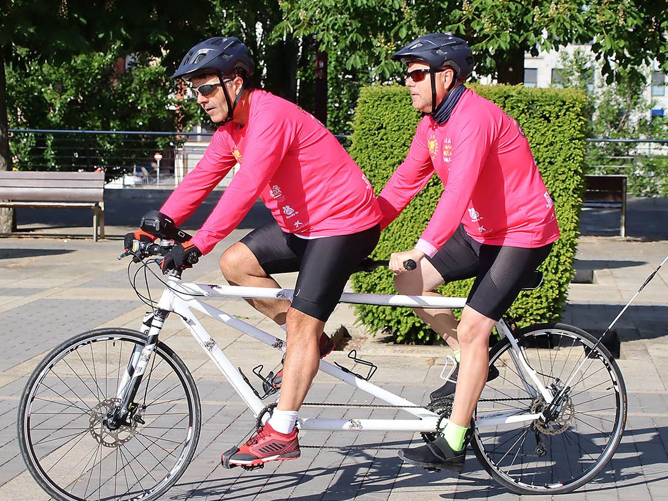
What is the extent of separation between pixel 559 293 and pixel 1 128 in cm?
1085

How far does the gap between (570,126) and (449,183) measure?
335cm

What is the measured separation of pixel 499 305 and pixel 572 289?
21.2 feet

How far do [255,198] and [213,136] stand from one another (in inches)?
19.1

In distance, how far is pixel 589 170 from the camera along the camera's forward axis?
2025 cm

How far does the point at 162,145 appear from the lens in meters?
22.6

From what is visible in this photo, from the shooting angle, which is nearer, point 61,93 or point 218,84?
point 218,84

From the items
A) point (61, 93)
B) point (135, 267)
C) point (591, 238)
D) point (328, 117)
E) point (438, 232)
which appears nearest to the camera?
point (438, 232)

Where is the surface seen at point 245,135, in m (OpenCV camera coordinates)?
(-0.34, -0.44, 4.25)

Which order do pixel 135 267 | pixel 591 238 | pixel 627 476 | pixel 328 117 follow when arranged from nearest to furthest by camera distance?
pixel 627 476, pixel 135 267, pixel 591 238, pixel 328 117

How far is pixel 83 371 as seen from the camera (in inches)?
172

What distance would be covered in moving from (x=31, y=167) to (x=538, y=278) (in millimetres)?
19232

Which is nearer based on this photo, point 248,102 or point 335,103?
point 248,102

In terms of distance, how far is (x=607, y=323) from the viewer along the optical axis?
27.9 ft

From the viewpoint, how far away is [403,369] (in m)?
6.91

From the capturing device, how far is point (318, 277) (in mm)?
4215

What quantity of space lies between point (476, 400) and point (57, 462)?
1665 millimetres

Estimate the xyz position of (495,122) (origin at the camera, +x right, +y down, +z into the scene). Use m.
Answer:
(0.62, -0.49, 4.22)

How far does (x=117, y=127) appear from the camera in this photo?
2345cm

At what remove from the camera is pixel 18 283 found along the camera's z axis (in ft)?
35.1

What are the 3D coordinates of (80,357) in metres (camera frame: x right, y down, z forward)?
(-0.96, 0.40, 4.23)

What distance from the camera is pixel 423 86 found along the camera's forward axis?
14.0 feet
